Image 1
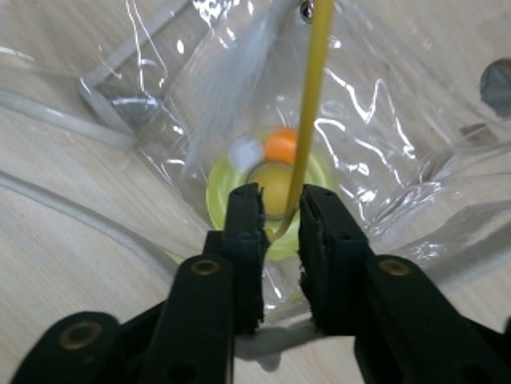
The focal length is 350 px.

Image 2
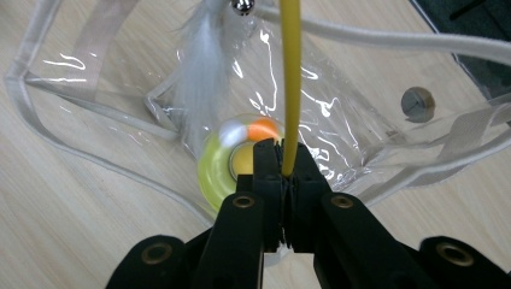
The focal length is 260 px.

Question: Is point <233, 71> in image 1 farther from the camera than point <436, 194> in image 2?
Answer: no

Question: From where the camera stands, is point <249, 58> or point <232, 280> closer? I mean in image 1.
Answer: point <232, 280>

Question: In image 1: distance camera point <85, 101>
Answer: 25.5 centimetres

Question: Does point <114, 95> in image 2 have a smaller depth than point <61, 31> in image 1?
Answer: no

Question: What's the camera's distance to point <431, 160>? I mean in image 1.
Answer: 28.9 centimetres

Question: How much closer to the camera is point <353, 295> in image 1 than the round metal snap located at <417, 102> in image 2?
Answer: 26.8 centimetres

